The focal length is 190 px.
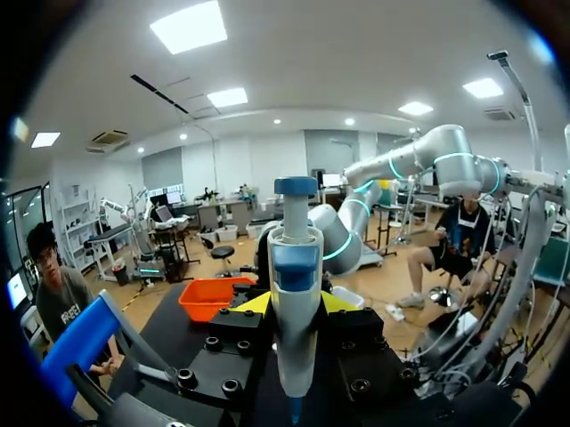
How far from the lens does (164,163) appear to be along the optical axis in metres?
4.644

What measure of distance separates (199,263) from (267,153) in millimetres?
3488

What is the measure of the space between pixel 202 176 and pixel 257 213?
369.0 centimetres

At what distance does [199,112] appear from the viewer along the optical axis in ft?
9.287

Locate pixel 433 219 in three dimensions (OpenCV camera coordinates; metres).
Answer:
(3.731, -0.079, 4.075)

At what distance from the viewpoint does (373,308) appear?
4.982ft

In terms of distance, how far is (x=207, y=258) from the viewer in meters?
2.881

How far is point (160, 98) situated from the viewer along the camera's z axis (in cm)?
179.5

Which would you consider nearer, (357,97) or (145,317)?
(145,317)

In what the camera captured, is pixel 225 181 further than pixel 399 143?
No

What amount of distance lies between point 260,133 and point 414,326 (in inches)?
207.44

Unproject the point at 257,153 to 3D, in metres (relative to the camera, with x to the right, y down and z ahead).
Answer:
(-0.989, -1.890, 4.889)

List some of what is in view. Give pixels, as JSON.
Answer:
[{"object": "pipette", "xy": [294, 294]}]

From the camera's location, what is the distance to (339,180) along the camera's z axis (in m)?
5.328

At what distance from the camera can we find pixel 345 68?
1837 mm

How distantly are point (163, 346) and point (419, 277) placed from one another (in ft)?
6.009

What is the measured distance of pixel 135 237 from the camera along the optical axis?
210.3 centimetres

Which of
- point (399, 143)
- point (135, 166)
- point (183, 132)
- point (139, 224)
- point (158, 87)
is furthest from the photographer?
point (399, 143)
